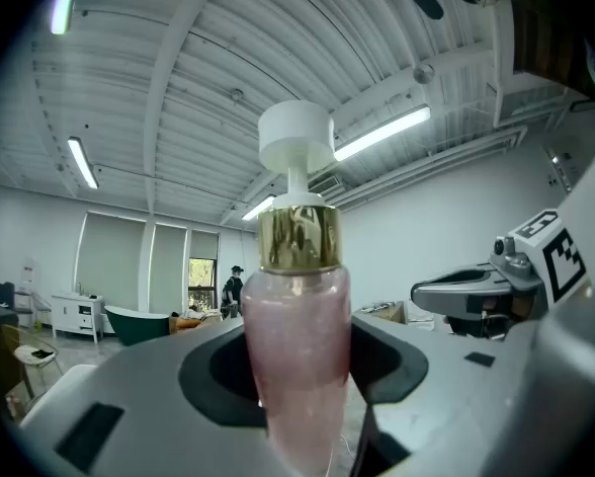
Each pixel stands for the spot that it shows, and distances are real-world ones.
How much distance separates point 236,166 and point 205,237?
93.52 inches

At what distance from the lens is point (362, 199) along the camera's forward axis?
2.688 metres

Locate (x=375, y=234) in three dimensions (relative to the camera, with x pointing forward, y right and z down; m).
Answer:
(2.492, 1.372, -0.074)

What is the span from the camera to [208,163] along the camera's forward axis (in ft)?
6.426

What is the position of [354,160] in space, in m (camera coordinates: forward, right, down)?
(2.153, 0.886, -1.224)

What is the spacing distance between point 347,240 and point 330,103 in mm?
2254

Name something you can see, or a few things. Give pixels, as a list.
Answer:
- bottle (294, 347)

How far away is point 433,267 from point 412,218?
32.93 inches

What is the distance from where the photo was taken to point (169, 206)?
2.842m

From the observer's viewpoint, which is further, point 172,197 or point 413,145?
point 172,197

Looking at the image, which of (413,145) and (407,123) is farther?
(413,145)

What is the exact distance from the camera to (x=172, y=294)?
276.4 centimetres

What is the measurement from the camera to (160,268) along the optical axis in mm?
2705

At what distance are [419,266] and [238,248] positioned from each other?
4.174 m

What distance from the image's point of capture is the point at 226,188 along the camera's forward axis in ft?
8.577

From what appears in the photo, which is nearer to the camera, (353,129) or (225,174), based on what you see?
(353,129)

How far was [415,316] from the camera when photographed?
162.8 cm

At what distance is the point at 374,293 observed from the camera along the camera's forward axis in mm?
2335
